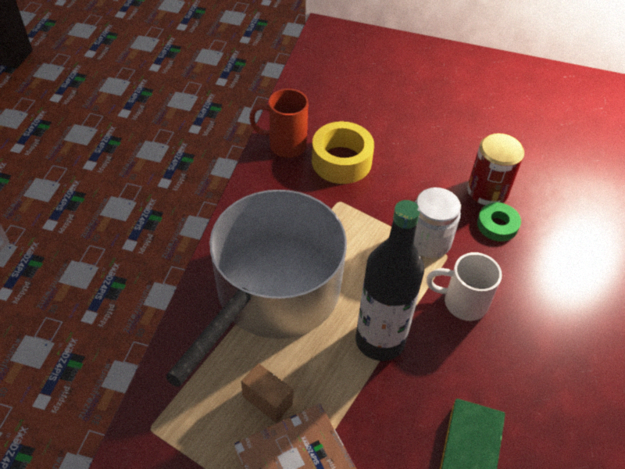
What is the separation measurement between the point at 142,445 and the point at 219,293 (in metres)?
0.242

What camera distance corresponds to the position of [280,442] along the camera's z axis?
93.1 cm

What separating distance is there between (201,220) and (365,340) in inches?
56.43

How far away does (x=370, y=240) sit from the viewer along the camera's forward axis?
3.904 feet

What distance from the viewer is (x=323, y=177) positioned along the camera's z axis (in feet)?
4.178

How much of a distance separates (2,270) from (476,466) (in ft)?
5.792

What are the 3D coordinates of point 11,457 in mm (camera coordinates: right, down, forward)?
(-788, 584, 1860)

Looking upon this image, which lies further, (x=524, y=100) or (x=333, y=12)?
(x=333, y=12)

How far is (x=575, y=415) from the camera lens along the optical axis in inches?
39.63

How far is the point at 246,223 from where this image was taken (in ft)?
3.707

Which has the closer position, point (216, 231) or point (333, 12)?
point (216, 231)

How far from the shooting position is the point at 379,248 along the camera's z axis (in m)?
0.906

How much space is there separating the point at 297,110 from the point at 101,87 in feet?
5.614

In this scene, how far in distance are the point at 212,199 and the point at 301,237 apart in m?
1.307

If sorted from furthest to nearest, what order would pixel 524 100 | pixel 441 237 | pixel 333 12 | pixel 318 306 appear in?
pixel 333 12
pixel 524 100
pixel 441 237
pixel 318 306

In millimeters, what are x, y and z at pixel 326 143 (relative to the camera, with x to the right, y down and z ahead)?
(25, -166, 1299)

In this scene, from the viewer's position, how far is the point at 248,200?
109.4cm

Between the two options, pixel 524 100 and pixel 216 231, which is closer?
pixel 216 231

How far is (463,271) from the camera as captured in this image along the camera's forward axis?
1108 mm

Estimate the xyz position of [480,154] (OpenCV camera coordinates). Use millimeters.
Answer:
(279, -133, 1180)

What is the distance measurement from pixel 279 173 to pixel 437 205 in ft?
1.022

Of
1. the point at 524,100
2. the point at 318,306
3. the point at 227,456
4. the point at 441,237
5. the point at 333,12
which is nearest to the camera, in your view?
the point at 227,456

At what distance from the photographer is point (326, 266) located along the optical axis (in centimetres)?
114.8
